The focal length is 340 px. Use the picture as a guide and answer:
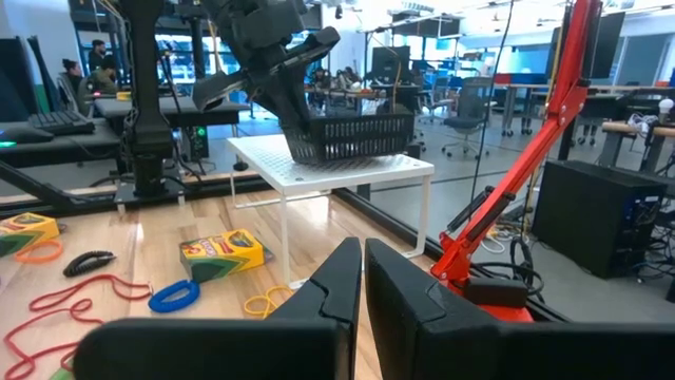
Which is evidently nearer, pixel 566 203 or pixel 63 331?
pixel 63 331

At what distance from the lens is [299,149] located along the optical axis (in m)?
0.415

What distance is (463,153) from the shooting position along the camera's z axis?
13.636 feet

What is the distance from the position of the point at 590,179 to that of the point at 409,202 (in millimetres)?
1150

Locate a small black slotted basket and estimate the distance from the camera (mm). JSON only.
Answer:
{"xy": [353, 137], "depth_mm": 393}

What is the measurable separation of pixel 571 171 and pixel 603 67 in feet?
2.696

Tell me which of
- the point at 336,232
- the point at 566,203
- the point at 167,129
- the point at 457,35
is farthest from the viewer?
the point at 457,35

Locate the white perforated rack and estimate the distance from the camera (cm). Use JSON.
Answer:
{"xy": [348, 173], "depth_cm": 41.8}

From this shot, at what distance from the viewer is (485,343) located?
4.0cm

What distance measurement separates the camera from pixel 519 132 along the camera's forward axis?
14.679ft

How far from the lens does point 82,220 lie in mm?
608

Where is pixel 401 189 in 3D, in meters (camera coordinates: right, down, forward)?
(0.563, -0.041, 2.953)

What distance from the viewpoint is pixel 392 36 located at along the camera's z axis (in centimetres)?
383.6

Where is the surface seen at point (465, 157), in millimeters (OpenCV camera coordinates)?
(1561, -438, 4108)

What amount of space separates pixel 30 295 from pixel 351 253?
0.493 meters

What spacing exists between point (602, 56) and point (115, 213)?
9.569ft

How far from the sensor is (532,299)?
37.9 centimetres

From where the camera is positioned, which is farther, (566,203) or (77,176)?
(566,203)

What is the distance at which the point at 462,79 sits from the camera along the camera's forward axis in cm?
409.1
